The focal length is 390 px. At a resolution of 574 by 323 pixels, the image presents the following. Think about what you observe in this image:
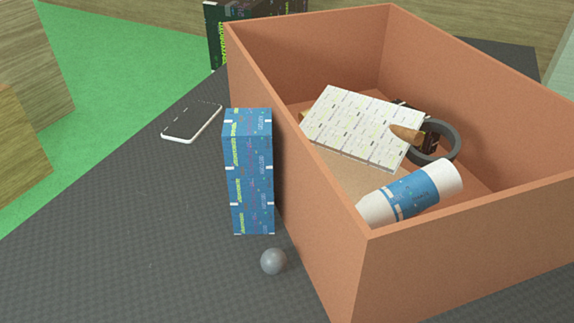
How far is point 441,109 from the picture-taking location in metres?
0.801

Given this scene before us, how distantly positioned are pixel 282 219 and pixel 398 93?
470mm

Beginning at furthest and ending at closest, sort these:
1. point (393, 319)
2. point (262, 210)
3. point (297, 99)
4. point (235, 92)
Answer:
1. point (297, 99)
2. point (235, 92)
3. point (262, 210)
4. point (393, 319)

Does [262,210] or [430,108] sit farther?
[430,108]

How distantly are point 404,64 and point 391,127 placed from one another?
0.979 feet

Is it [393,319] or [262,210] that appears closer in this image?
[393,319]

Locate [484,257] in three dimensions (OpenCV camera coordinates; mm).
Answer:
(241, 117, 469)

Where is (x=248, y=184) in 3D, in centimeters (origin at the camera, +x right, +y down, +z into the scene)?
(-5.6, 3.3, 56.9)

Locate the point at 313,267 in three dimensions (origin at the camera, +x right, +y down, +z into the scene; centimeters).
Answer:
(3.8, 15.0, 54.3)

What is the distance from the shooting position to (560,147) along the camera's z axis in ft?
1.869

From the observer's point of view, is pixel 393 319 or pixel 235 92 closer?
pixel 393 319

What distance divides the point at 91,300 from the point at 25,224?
0.219 metres

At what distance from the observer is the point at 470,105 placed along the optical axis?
2.367 feet

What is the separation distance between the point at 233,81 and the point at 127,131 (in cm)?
193.7

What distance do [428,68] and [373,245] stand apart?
56.8cm

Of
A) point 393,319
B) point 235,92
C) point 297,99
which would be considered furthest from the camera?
point 297,99

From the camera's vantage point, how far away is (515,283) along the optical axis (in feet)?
1.858

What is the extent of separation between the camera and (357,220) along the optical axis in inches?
14.63

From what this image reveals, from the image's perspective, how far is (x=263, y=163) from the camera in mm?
545

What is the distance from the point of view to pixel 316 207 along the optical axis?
0.474m

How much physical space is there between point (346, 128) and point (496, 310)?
0.357m

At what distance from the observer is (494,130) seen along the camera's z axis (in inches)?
26.75

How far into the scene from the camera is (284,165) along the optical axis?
57.1cm
